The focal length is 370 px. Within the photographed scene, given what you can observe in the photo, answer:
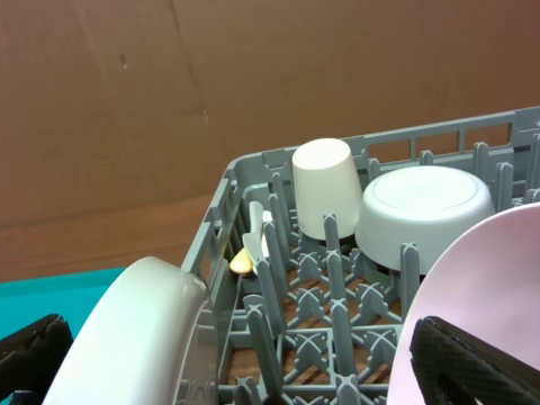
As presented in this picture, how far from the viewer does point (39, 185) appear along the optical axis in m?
0.656

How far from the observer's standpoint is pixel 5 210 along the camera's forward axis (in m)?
0.685

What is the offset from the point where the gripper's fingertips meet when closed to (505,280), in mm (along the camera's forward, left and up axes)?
(57, -101, 3)

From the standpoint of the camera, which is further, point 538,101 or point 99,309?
point 538,101

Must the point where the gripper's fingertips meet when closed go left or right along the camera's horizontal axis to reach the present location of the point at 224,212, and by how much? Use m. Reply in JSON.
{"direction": "left", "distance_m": 0.040}

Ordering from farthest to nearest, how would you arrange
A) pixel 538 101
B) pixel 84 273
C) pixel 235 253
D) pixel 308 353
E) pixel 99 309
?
pixel 538 101 → pixel 84 273 → pixel 235 253 → pixel 308 353 → pixel 99 309

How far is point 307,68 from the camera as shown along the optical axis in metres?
0.554

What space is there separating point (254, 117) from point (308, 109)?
8.6cm

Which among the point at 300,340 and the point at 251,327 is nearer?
the point at 251,327

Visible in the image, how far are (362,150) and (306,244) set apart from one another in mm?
135

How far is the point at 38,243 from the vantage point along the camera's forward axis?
601 millimetres

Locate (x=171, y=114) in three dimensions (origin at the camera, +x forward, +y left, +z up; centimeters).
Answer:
(58.9, 16.2, 14.5)

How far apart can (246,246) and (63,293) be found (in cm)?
26.8

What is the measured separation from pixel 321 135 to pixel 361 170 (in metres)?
0.163

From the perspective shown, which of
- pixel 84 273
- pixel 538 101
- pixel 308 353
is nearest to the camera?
pixel 308 353

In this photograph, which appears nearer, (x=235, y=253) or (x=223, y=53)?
(x=235, y=253)

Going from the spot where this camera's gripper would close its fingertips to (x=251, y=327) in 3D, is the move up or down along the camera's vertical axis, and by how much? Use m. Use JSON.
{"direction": "down", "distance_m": 0.042}

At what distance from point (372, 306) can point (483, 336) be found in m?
0.158

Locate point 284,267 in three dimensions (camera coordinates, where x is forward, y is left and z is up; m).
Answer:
(0.361, -0.013, -0.063)

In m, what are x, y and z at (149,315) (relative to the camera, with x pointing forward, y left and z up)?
(0.097, 0.033, -0.031)

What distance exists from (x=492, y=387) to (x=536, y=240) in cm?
9.3

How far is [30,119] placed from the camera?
59.9cm

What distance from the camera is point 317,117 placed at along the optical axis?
0.586m

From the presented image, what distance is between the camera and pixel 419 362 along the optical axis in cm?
9.6

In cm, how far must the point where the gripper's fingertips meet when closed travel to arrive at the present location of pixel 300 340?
21.2

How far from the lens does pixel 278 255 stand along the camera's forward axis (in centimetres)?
35.2

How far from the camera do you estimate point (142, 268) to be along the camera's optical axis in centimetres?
11.5
